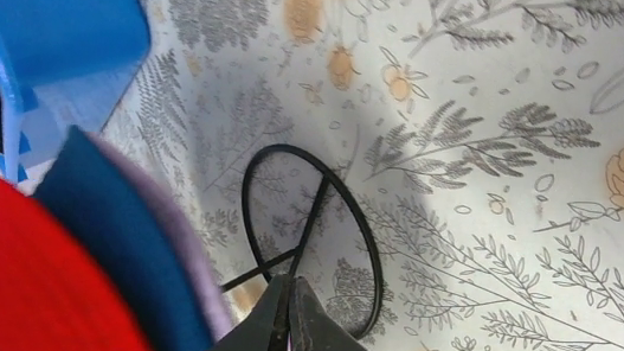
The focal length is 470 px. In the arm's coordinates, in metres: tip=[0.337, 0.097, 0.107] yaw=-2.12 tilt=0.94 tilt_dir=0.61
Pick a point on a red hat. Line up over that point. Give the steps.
Red hat: at (17, 293)
Where the gripper would land: (469, 192)
Gap right in the picture: about -0.077 m
Gap up in the picture: about -0.019 m
Picture right, in the arm's axes = (cos(yaw), sin(yaw)) = (cos(-2.12), sin(-2.12)) = (-0.522, -0.853)
Picture up, in the arm's axes = (-sin(yaw), cos(yaw)) = (0.853, -0.522)
Move = gap right * picture right + gap up * picture up = -0.077 * (-0.522, -0.853) + (-0.019) * (0.853, -0.522) = (0.024, 0.076) m
Goal = tip + move = (0.337, 0.097) + (0.024, 0.076) = (0.361, 0.173) m
Distance to move = sqrt(0.024^2 + 0.076^2) = 0.080 m
Lined up already (within 0.02 m)? 0.080 >= 0.02, so no
